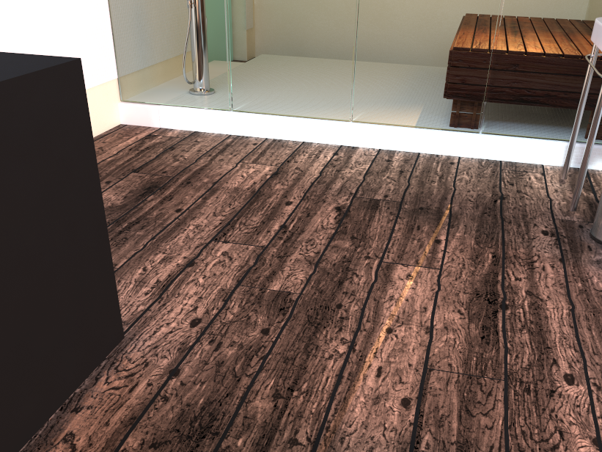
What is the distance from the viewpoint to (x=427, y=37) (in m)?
3.25

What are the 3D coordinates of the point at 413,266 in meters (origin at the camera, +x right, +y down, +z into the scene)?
(0.40, 0.14, 2.27)

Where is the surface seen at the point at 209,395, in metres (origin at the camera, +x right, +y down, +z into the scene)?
(-0.23, 0.43, 1.62)

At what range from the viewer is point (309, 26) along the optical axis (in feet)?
11.1

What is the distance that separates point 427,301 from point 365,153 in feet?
5.02

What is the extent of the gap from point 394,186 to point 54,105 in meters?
1.86

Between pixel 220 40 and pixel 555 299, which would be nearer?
pixel 555 299

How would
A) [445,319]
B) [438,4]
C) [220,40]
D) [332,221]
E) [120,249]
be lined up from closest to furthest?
1. [445,319]
2. [120,249]
3. [332,221]
4. [438,4]
5. [220,40]

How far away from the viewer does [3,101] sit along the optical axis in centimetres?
125

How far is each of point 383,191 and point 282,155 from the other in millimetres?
693

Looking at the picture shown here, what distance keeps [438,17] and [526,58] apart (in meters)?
0.48

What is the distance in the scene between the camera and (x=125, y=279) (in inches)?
84.8

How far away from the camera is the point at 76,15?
334cm

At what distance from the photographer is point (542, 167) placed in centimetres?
329

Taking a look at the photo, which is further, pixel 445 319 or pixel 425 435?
pixel 445 319

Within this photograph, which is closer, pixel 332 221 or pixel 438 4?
pixel 332 221

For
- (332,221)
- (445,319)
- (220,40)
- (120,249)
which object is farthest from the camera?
(220,40)

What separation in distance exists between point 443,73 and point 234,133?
120 cm

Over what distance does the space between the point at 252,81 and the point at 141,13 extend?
0.69 m

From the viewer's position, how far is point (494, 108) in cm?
331

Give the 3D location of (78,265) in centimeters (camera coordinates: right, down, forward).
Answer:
(-53, 9, 157)

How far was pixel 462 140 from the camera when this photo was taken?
339 cm

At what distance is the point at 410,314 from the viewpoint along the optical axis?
198 cm
